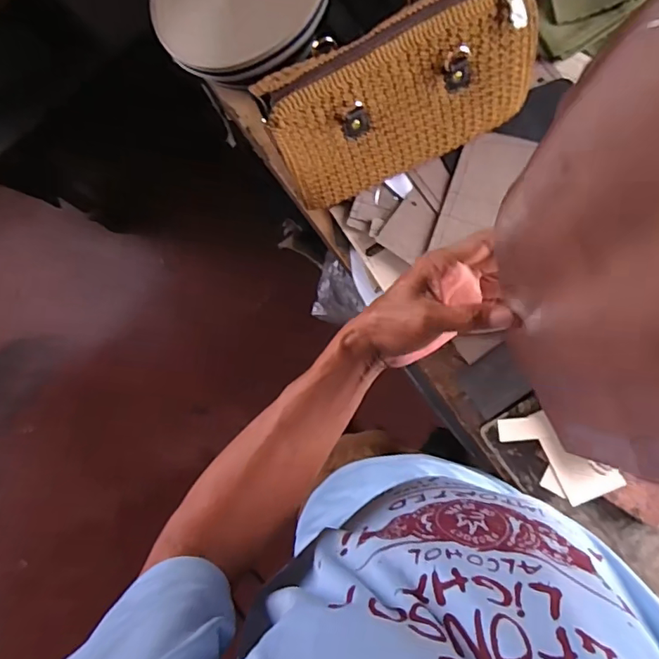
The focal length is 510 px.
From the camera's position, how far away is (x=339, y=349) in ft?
1.324

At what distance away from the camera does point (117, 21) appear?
1.135 meters

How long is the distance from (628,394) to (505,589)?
142 millimetres

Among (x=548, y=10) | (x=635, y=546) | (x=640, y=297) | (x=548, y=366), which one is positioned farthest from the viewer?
(x=548, y=10)

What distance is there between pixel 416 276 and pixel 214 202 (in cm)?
143.2

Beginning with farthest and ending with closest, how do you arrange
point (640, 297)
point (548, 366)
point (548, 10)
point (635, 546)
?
point (548, 10) → point (635, 546) → point (548, 366) → point (640, 297)

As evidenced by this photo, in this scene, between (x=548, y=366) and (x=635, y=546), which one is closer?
(x=548, y=366)

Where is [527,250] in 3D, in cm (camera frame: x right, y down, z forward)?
(13.2, -5.2, 34.1)

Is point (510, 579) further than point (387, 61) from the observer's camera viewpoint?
No

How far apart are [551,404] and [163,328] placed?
5.225 feet

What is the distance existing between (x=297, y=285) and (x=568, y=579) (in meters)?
1.563

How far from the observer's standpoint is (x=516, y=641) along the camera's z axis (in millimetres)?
269

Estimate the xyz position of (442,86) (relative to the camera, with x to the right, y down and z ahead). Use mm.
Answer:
(119, -255, 535)

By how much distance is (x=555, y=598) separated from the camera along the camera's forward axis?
297mm

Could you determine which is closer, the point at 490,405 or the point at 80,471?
the point at 490,405

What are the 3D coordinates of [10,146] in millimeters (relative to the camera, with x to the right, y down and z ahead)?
(-783, -450, 1249)

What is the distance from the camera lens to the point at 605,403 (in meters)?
0.343

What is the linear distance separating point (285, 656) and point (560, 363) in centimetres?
24.5

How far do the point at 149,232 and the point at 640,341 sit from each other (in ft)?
5.033

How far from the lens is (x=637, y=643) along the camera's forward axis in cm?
28.6

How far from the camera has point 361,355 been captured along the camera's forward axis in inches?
15.94

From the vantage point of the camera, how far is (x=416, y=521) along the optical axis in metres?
0.373
